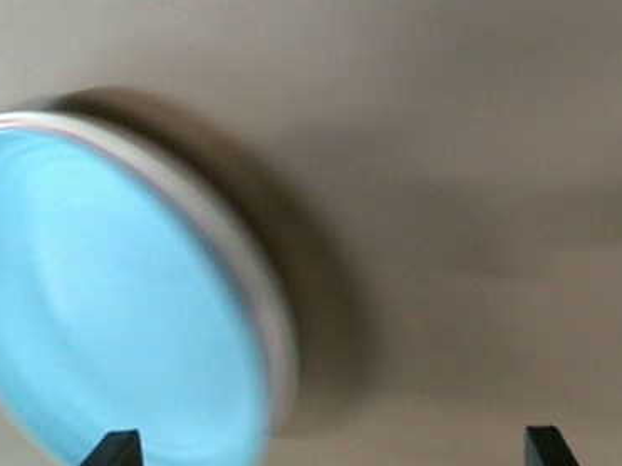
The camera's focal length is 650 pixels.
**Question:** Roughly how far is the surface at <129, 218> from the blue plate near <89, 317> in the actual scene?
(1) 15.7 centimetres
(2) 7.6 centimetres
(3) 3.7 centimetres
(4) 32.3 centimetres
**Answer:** (2) 7.6 centimetres

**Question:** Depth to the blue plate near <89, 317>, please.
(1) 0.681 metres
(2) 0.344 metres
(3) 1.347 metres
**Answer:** (2) 0.344 metres

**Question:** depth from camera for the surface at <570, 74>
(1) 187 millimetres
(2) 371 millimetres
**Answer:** (1) 187 millimetres

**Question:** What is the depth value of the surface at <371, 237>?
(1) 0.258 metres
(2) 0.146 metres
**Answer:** (1) 0.258 metres

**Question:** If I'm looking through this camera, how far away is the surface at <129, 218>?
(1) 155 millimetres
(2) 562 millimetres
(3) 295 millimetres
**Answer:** (3) 295 millimetres

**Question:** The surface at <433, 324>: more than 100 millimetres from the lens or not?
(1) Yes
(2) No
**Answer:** (1) Yes

